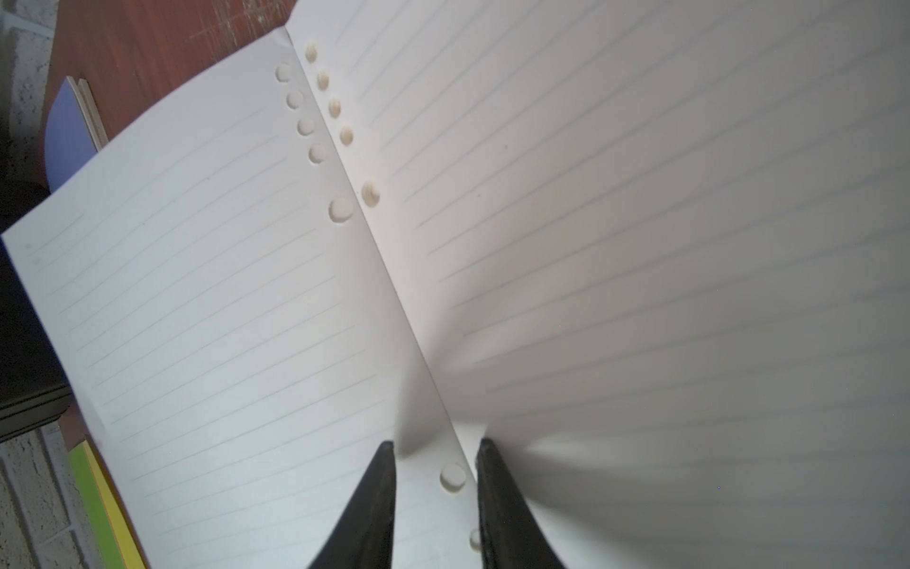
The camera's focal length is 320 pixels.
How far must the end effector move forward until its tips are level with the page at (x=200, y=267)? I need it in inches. 1.7 in.
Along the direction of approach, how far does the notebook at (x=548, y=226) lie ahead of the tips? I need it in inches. 0.5 in.
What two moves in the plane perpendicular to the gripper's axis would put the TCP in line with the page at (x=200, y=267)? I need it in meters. Left: 0.090 m and up: 0.040 m.
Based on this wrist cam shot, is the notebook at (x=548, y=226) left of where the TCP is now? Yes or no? No.
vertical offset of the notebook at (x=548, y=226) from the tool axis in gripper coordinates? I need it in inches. Up: 2.5 in.
